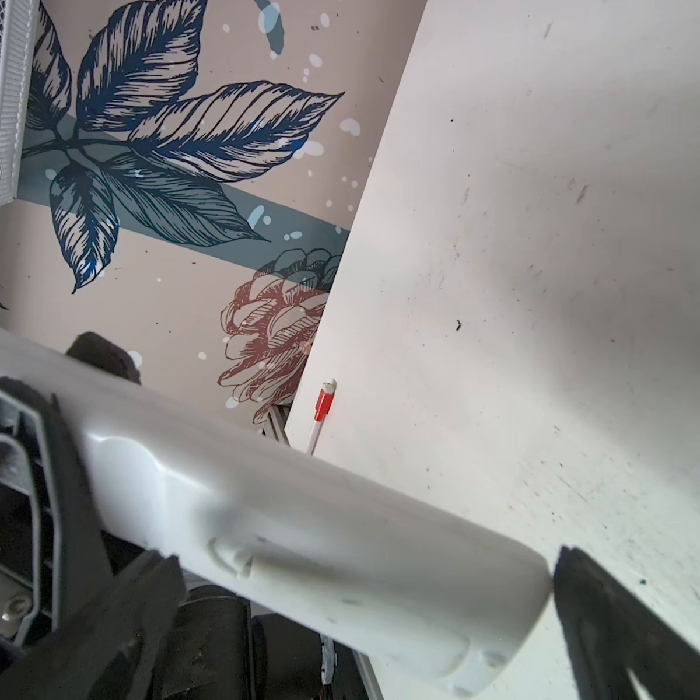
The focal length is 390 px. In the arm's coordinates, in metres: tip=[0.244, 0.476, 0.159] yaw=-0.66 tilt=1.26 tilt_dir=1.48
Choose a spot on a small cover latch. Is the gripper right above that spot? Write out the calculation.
Small cover latch: at (230, 551)
Where the gripper would land: (359, 568)
Error right in the picture ≈ -0.022 m
Error up in the picture ≈ 0.004 m
Picture right, in the arm's axes = (cos(yaw), sin(yaw)) = (cos(-0.66), sin(-0.66)) = (0.790, -0.613)
Picture up, in the arm's axes = (-sin(yaw), cos(yaw)) = (0.613, 0.790)
Move = error right × picture right + error up × picture up = -0.022 × (0.790, -0.613) + 0.004 × (0.613, 0.790) = (-0.015, 0.017) m
New position = tip + move = (0.244, 0.476) + (-0.015, 0.017) = (0.229, 0.493) m
Distance to move = √((-0.015)² + 0.017²) = 0.023 m
Lined up (within 0.02 m)? 0.023 ≥ 0.02, so no
